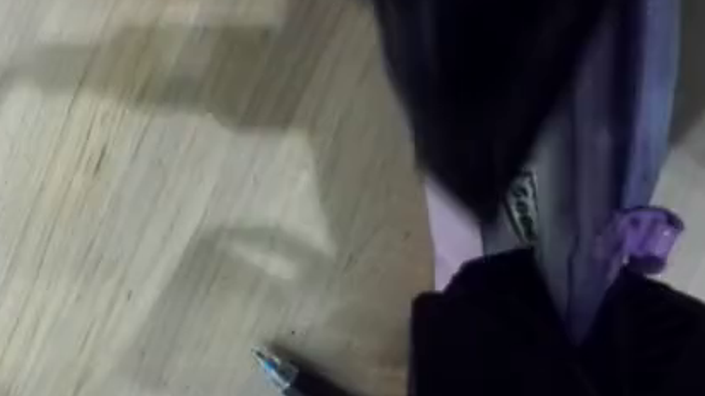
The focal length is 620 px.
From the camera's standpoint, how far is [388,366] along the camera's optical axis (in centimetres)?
25.1

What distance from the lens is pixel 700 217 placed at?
0.849ft

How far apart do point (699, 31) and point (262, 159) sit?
187 mm

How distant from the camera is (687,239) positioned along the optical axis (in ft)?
0.851

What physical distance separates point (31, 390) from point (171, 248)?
0.074 metres

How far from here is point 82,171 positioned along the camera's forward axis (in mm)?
234

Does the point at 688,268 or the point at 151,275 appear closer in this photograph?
the point at 151,275

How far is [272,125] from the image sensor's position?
23.9 cm

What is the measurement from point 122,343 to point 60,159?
0.235 ft

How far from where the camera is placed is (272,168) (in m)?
0.240

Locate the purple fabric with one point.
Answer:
(617, 96)

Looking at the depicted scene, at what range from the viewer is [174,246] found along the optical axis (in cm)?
23.9

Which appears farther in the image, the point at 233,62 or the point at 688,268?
the point at 688,268

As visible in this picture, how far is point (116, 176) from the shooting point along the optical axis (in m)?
0.235

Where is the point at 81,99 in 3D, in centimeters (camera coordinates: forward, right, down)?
(23.2, -9.7, -3.5)

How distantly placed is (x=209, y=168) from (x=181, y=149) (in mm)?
12

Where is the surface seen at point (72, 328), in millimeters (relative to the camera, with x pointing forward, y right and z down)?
(238, -104, 49)
